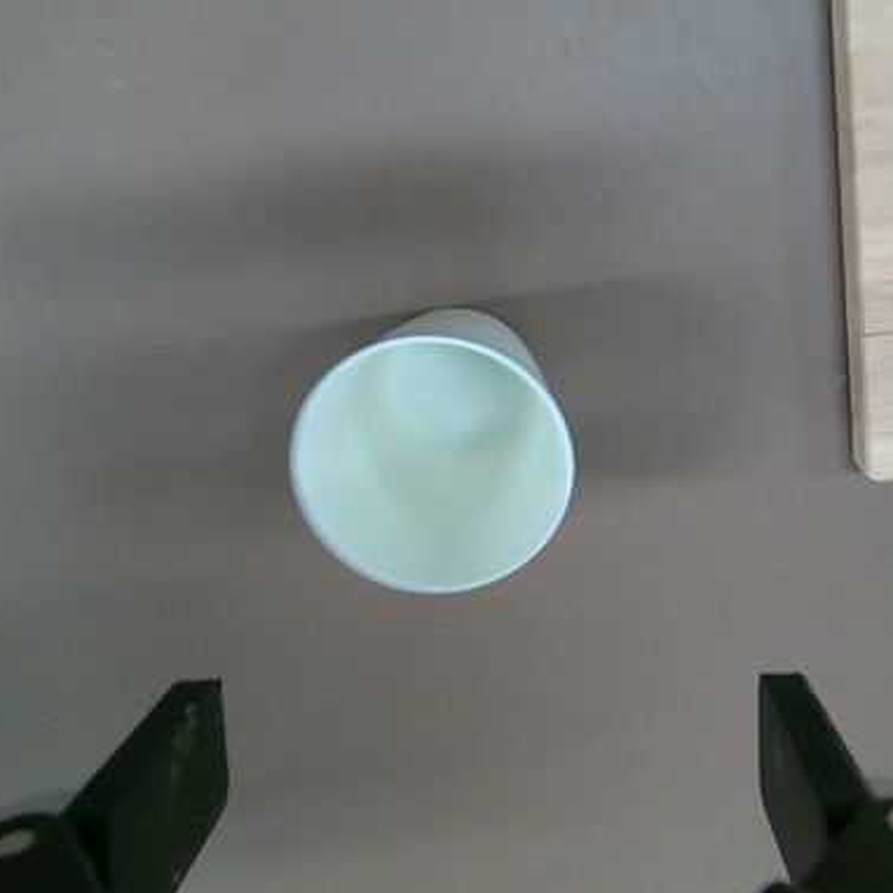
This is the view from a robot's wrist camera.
In the end effector's own frame, reaching the cup takes a move of 3 cm left, 1 cm up and 16 cm forward.
